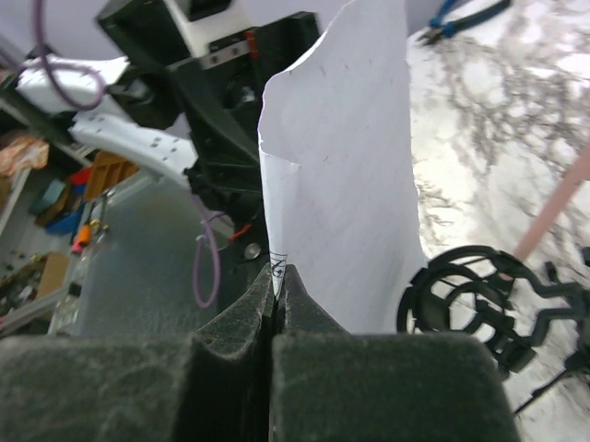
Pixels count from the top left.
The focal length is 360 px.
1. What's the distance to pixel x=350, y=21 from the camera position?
Roughly 14.7 cm
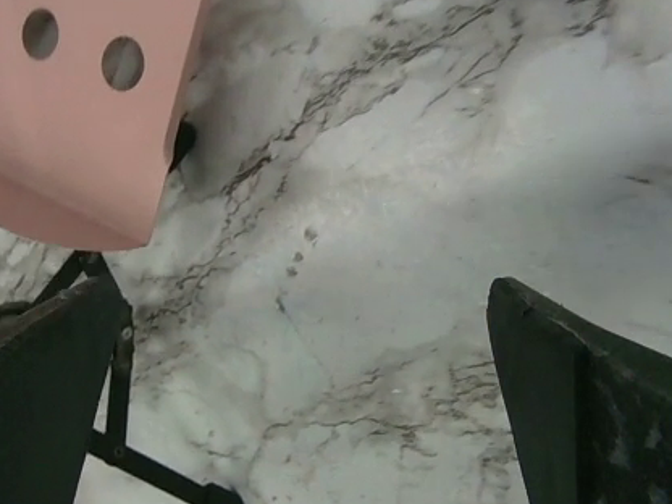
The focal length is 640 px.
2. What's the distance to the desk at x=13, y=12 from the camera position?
Roughly 24.1 cm
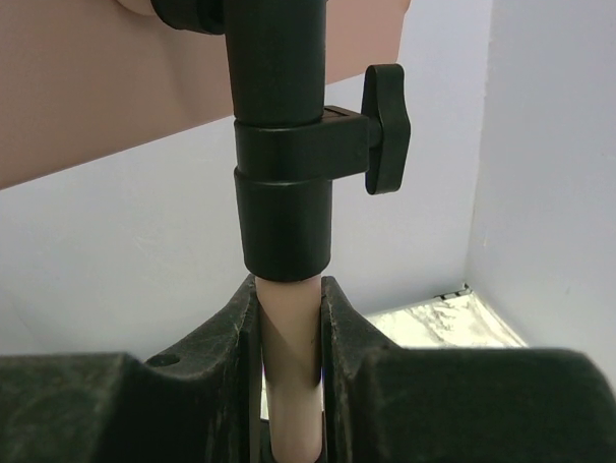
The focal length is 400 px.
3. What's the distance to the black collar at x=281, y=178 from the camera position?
Roughly 9.2 cm
